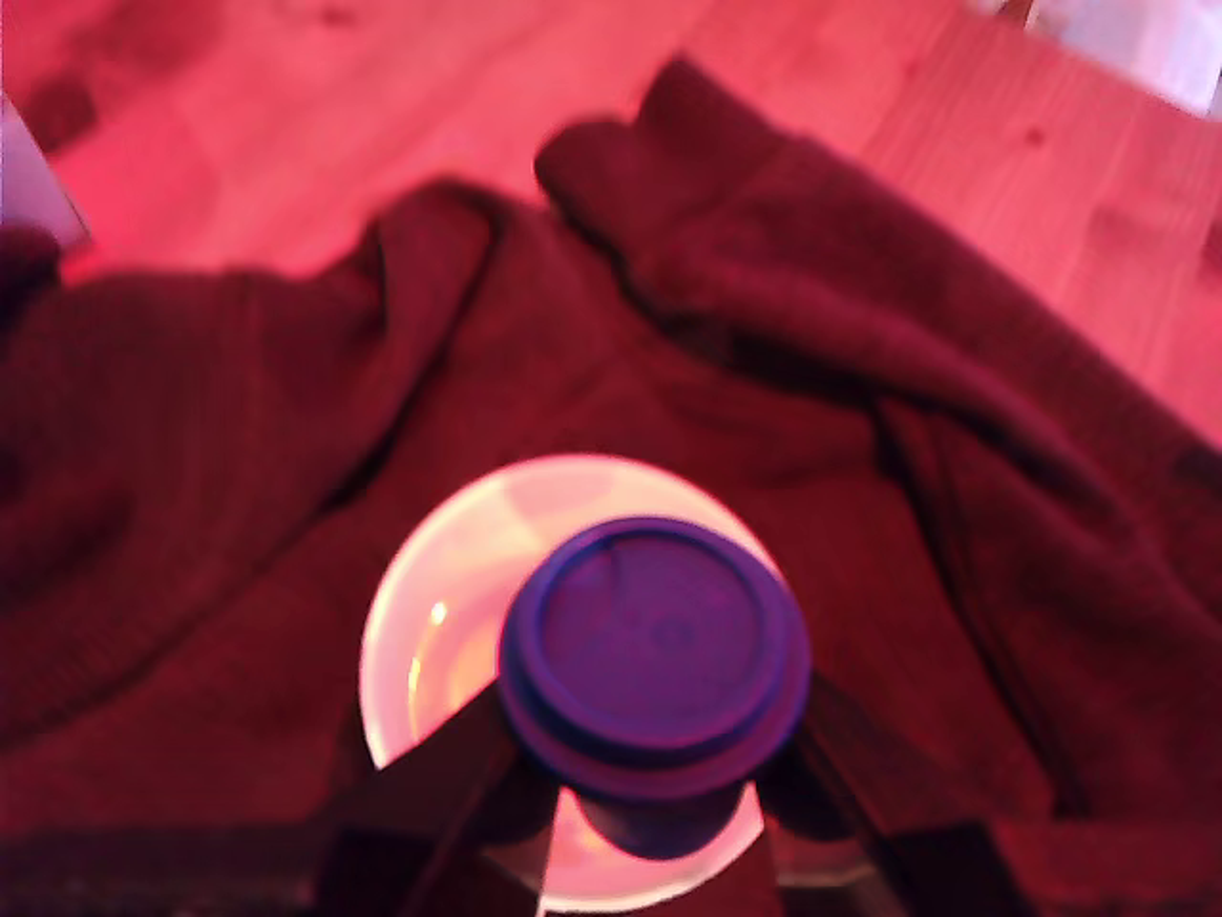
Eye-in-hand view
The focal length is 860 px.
Please report the distance between the lens and the dark blue capsule at (x=653, y=652). Reply in plain English.

The depth of the dark blue capsule at (x=653, y=652) is 0.089 metres.

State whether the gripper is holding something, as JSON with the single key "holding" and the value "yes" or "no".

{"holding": "yes"}

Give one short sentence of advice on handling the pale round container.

Grip it gently by its rim or sides and keep it level so it doesn't tip on the soft fabric.

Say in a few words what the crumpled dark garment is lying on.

A wood-grained surface

Could you tell me whether the dark blue capsule at (x=653, y=652) would fit into a gap 0.07 metres wide?

Yes

